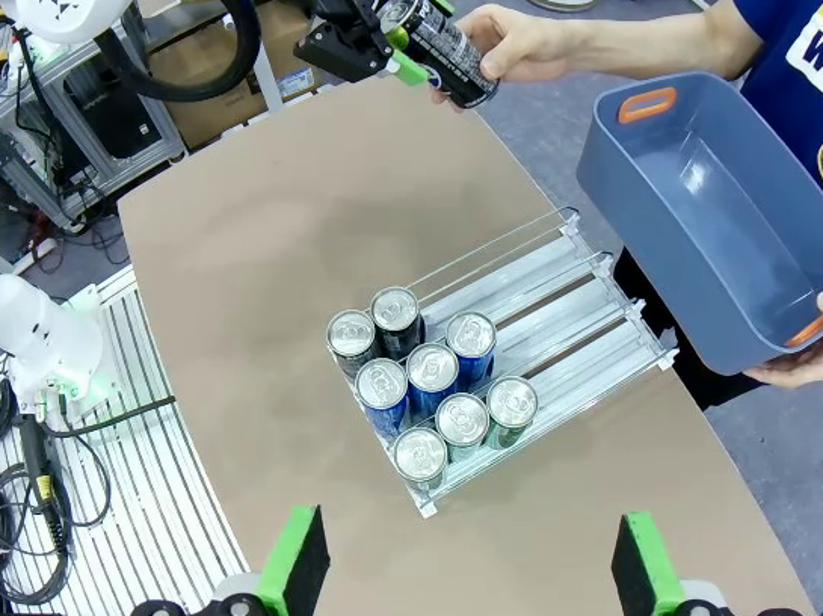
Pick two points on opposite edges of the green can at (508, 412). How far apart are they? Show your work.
True size ≈ 4.4 cm
Edge pixels: (489, 412), (534, 413)
Size in pixels = sqrt((534 - 489)^2 + (413 - 412)^2) = 45 px
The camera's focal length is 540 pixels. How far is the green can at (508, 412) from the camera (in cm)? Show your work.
Distance from the camera = focal length * true size / size in pixels = 540 * 4.4 / 45 = 52.8 cm
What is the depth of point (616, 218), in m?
0.50
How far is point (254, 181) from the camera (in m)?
0.77
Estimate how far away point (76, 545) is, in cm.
70.8
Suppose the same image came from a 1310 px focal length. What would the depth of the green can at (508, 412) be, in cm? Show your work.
Distance from the camera = focal length * true size / size in pixels = 1310 * 4.4 / 45 = 128.1 cm
